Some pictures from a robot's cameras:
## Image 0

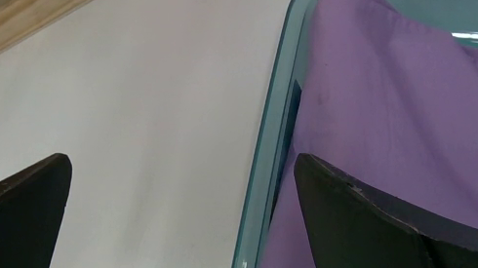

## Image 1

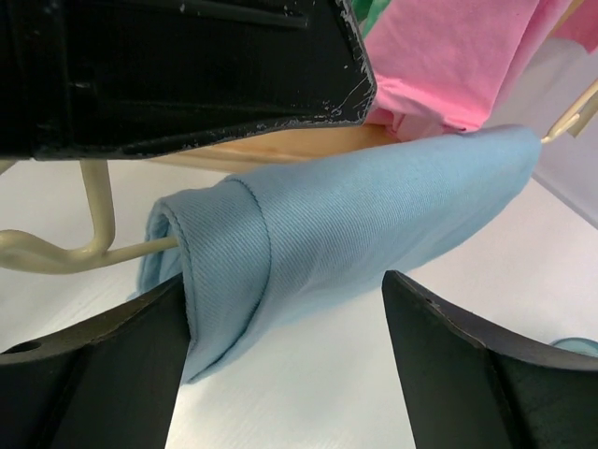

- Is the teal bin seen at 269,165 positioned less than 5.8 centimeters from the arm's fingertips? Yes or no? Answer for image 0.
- No
